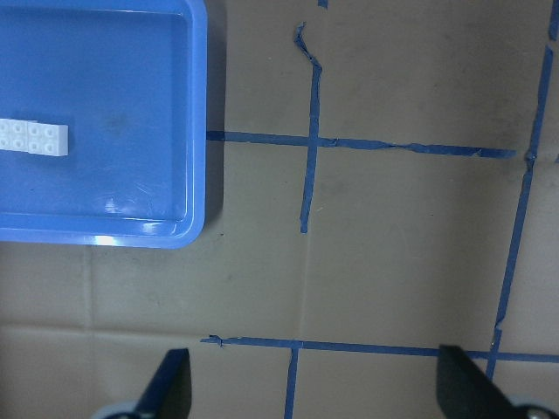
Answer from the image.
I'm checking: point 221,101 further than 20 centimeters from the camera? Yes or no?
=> yes
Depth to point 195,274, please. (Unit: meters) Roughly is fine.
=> 0.47 meters
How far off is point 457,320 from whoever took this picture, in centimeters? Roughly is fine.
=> 48 centimeters
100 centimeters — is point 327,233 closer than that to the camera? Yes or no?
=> yes
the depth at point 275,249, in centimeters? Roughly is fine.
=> 46 centimeters
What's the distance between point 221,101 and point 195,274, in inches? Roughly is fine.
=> 8 inches
